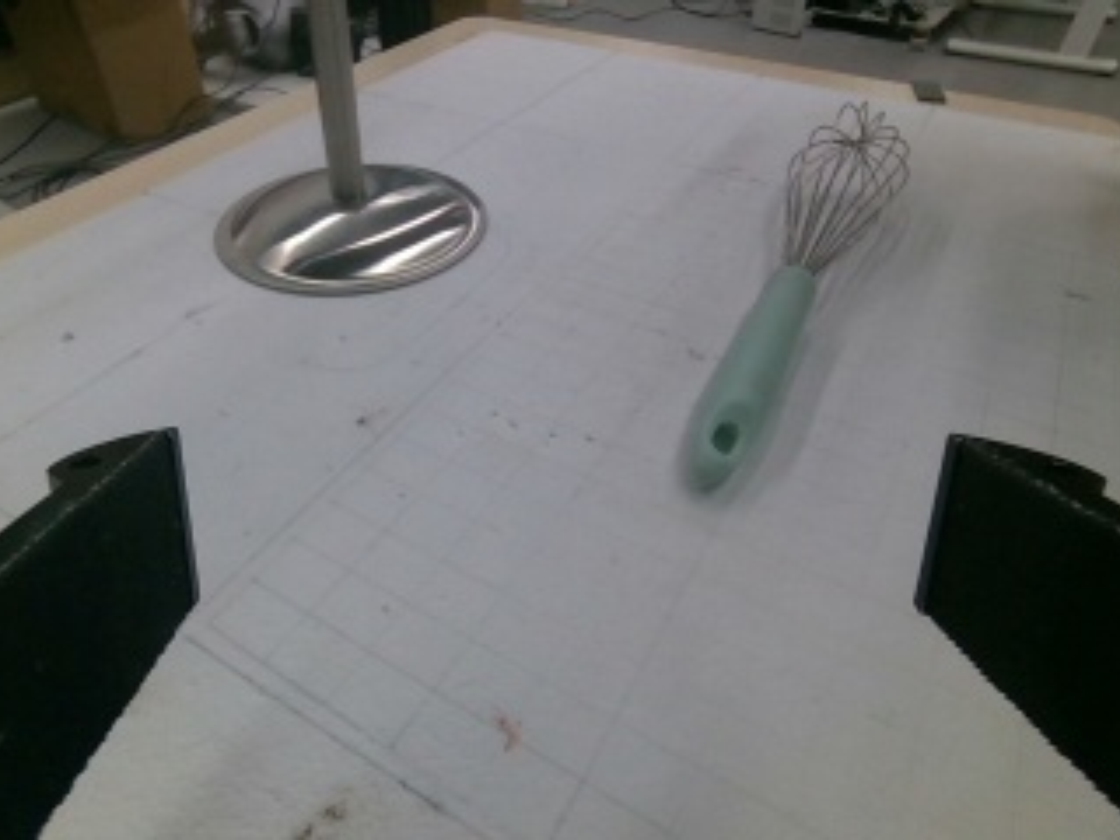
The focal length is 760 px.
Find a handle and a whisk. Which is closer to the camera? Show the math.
Handle: at (750, 376), depth ≈ 28.8 cm
Whisk: at (848, 169), depth ≈ 47.3 cm
Compare the depths: 28.8 < 47.3
Closer to the camera: handle
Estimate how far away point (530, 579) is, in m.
0.24
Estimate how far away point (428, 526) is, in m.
0.26
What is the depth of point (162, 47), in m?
1.89
